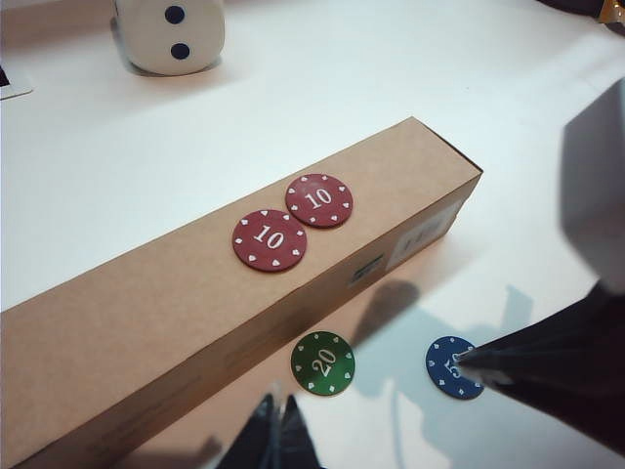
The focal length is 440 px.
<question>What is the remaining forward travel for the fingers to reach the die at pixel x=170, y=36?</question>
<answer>About 33.2 centimeters</answer>
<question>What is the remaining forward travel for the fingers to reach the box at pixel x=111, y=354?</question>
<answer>About 7.5 centimeters</answer>
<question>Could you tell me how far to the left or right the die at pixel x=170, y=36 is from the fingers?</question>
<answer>11.7 centimeters left</answer>
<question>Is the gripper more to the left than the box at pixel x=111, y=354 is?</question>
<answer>No</answer>
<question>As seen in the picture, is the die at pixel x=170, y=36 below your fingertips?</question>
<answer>No</answer>
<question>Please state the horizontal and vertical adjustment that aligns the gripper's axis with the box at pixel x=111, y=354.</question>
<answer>7.9 centimeters left, 5.5 centimeters down</answer>
